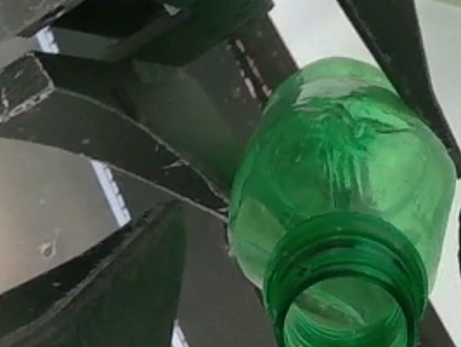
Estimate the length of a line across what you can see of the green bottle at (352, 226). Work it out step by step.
Actual size ~ 5.3 cm
Edges: (232, 197), (441, 249)
Apparent size = sqrt((441 - 232)**2 + (249 - 197)**2) = 215 px
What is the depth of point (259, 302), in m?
0.430
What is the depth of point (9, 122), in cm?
15.1
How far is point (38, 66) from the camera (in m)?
0.148
